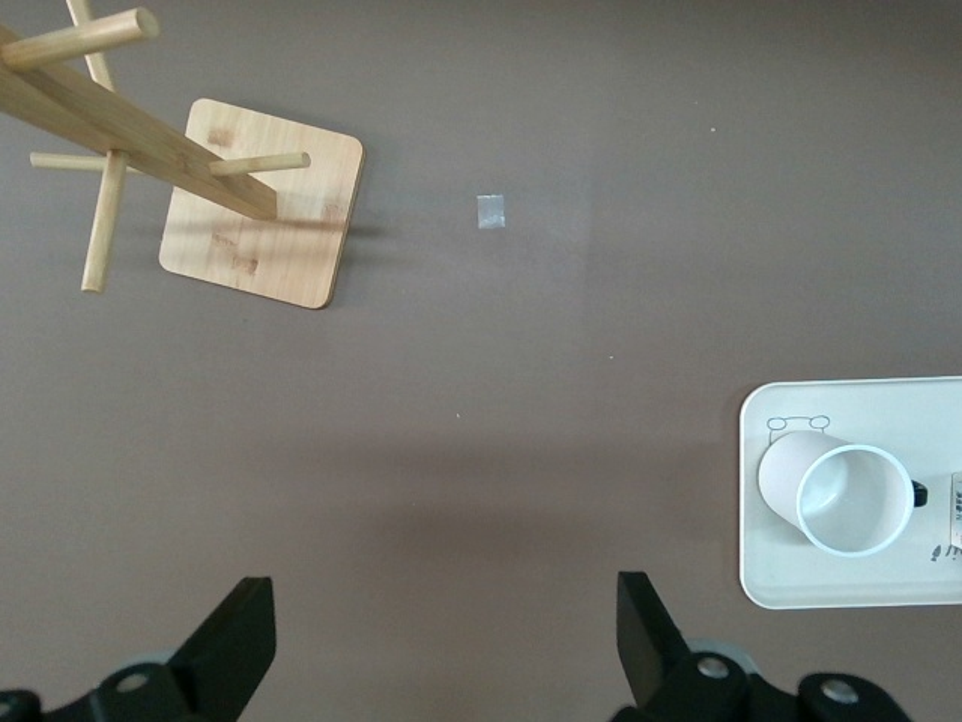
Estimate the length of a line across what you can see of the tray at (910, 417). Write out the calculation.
Physical span ≈ 21.7 cm
Opposite edges: (850, 381), (850, 605)
Apparent span = 605 − 381 = 224 px
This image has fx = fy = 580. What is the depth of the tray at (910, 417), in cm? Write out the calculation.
Depth = focal length × physical span ÷ apparent span = 580 × 21.7 ÷ 224 = 56.2 cm
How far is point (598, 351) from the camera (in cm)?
54.2
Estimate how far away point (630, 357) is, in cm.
54.3
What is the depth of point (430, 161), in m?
0.531
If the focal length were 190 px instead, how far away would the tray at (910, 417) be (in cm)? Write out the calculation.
Depth = focal length × physical span ÷ apparent span = 190 × 21.7 ÷ 224 = 18.4 cm
